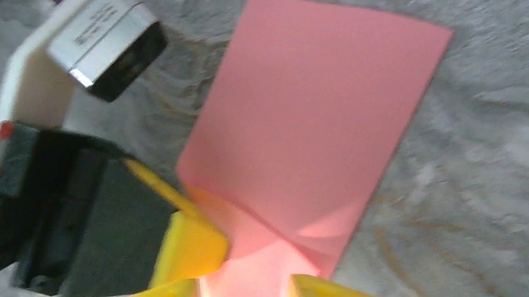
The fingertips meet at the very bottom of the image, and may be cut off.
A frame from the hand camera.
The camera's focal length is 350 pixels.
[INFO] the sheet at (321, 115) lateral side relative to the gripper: right
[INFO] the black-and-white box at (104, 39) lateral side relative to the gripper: left
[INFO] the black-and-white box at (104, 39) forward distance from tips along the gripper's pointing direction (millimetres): 78
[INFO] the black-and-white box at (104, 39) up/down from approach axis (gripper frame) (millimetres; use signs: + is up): 56
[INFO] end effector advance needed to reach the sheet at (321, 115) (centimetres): 8.0
